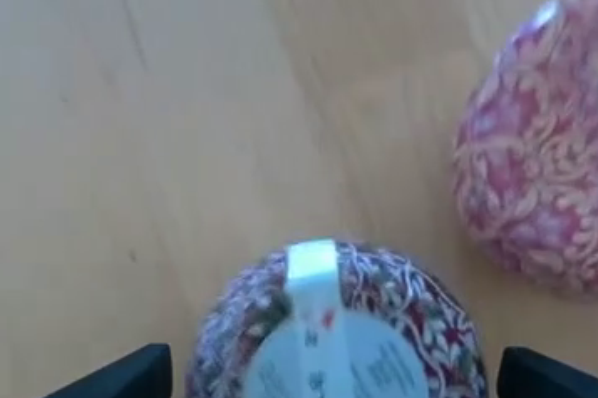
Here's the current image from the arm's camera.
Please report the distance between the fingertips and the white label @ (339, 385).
Around 1.3 centimeters
